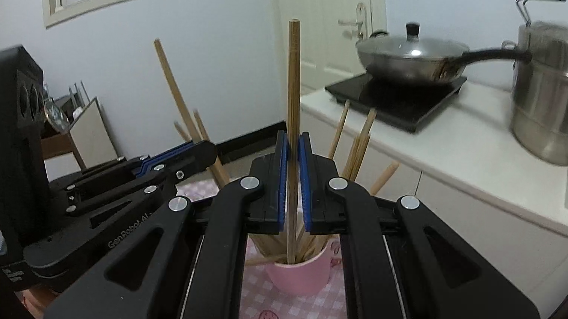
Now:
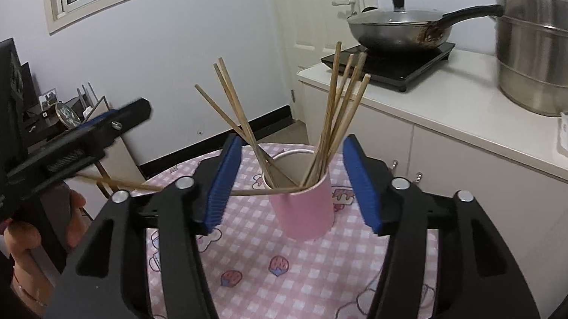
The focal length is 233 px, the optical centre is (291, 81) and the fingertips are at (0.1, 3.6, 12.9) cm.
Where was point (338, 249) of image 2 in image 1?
[332, 308]
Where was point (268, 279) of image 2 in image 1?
out of view
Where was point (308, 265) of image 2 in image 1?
out of view
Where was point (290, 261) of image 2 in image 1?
[280, 316]
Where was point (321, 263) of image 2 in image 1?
out of view
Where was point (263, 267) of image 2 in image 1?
out of view
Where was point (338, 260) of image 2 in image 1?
[331, 318]
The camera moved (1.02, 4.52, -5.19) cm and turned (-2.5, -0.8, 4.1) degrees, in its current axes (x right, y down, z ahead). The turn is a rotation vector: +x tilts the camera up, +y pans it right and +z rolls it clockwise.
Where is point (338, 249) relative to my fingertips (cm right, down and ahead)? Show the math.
Match in image 1: (332, 308)
Lens distortion: too large to triangulate
Depth: about 23.7 cm
Right of the camera: about 6.0 cm
Down from the camera: about 21.7 cm
From the fingertips = (right, down, depth) - fingertips = (6.0, 21.7, 23.7) - (0.1, 3.6, 12.9) = (5.9, 18.1, 10.8) cm
If I closed now, would that point be between the fingertips? no
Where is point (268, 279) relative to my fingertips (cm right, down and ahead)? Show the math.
Match in image 1: out of view, so can't triangulate
Depth: about 20.8 cm
Right of the camera: about -2.8 cm
Down from the camera: about 24.5 cm
From the fingertips = (right, down, depth) - fingertips = (-2.8, 24.5, 20.8) - (0.1, 3.6, 12.9) = (-2.9, 20.9, 7.9) cm
If I closed now, would that point be between the fingertips? no
